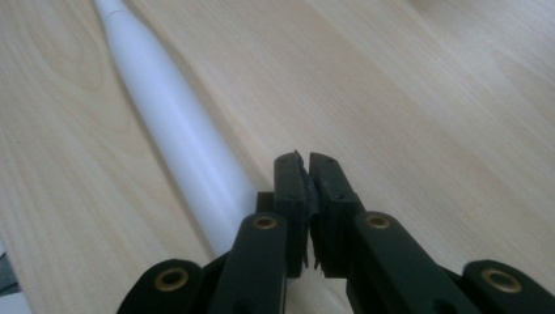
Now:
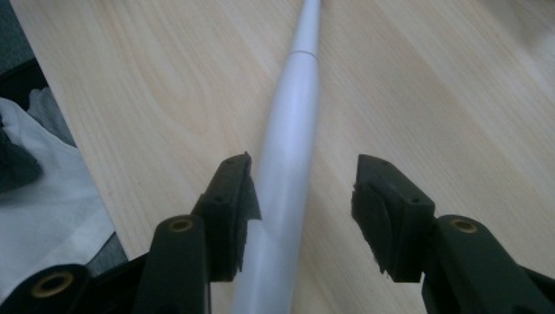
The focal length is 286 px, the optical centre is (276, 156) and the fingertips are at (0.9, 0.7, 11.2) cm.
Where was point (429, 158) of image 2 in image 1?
[334, 102]
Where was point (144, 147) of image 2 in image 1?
[28, 107]
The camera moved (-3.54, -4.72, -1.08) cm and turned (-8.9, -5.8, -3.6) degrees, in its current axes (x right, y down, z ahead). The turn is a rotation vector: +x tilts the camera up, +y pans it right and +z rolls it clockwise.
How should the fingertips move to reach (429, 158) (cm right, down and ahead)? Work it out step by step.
Match in image 1: (334, 102)
Lens distortion: small
Without the rotation = (334, 102) rotated by (8.9, 5.8, 3.6) degrees = (373, 57)
Disparity in y = 57 - 158 = -101 px
Pixels from centre = 57 - 156 = -99 px
Depth = (focal length × move down - pixels from centre × move ahead) / disparity = (286 × (-4.72) - (-99) × (-1.08)) / (-101) = (-1349.92 - 106.92) / (-101) = -1456.84 / (-101) = 14.4 cm
Right of the camera = (x - centre x) × depth / focal length = (429 - 276) × 14.4 / 286 = 7.7 cm
Down from the camera = (y - centre y) × depth / focal length = (158 - 156) × 14.4 / 286 = 0.1 cm
Offset = (right, down, depth) - fingertips = (7.7, 0.1, 14.4) - (0.9, 0.7, 11.2) = (6.8, -0.6, 3.2) cm
Between the fingers? no
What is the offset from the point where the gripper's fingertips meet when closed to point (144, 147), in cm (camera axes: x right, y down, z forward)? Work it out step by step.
Match in image 1: (28, 107)
Lens distortion: small
Without the rotation = (28, 107) rotated by (8.9, 5.8, 3.6) degrees = (71, 51)
Disparity in y = 51 - 147 = -96 px
Pixels from centre = 51 - 156 = -105 px
Depth = (focal length × move down - pixels from centre × move ahead) / disparity = (286 × (-4.72) - (-105) × (-1.08)) / (-96) = (-1349.92 - 113.4) / (-96) = -1463.32 / (-96) = 15.2 cm
Right of the camera = (x - centre x) × depth / focal length = (144 - 276) × 15.2 / 286 = -7.0 cm
Down from the camera = (y - centre y) × depth / focal length = (147 - 156) × 15.2 / 286 = -0.5 cm
Offset = (right, down, depth) - fingertips = (-7.0, -0.5, 15.2) - (0.9, 0.7, 11.2) = (-7.9, -1.2, 4.0) cm
Between the fingers? no
